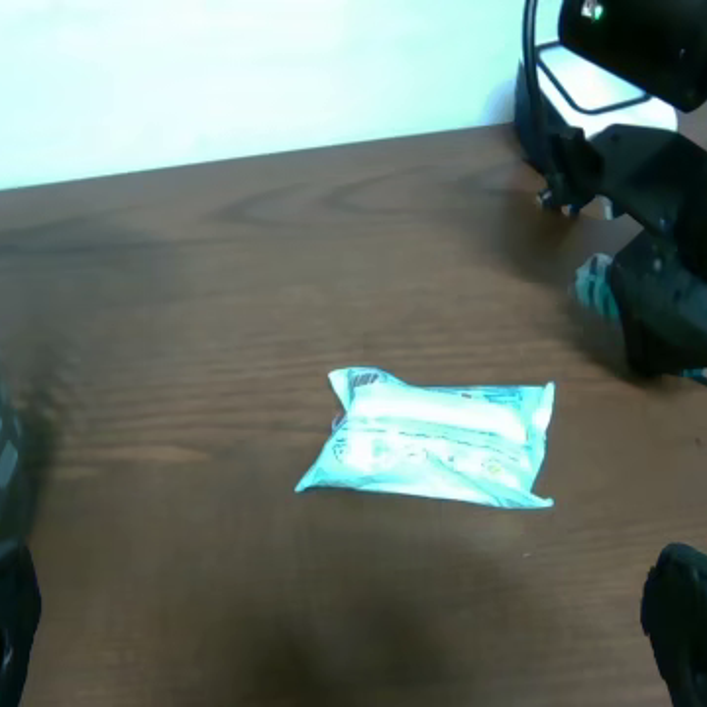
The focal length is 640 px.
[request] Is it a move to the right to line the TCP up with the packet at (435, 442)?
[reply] Yep.
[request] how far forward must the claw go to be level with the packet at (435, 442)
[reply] Roughly 19.6 cm ahead of the tips.
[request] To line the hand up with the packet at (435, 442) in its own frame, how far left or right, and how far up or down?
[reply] It's 4.8 cm right and 10.8 cm down in the gripper's frame.
